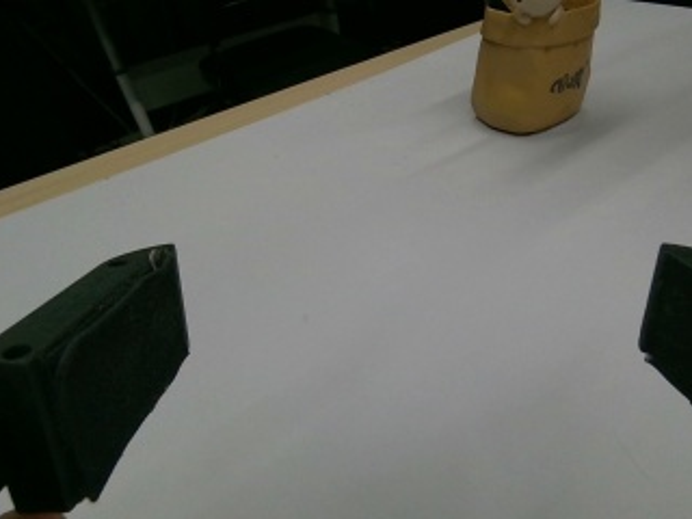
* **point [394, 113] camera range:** 15.2 in
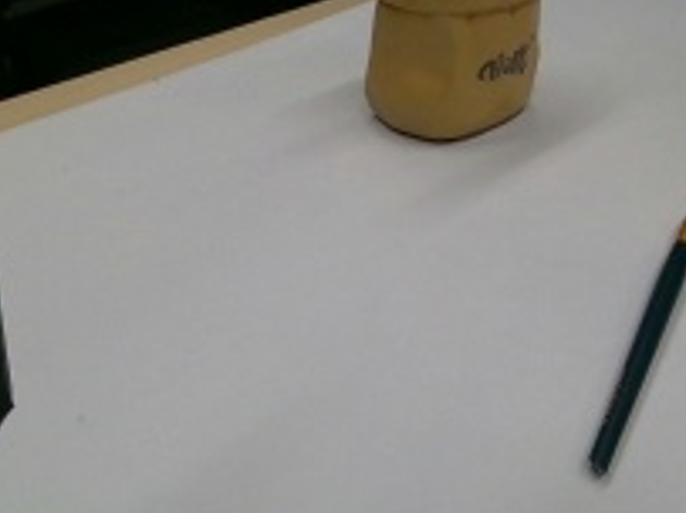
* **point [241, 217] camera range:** 12.0 in
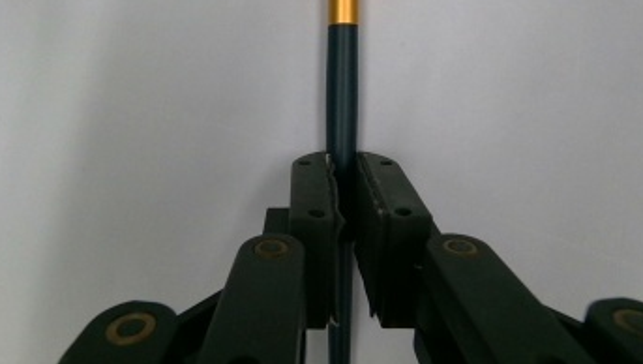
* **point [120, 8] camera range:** 4.1 in
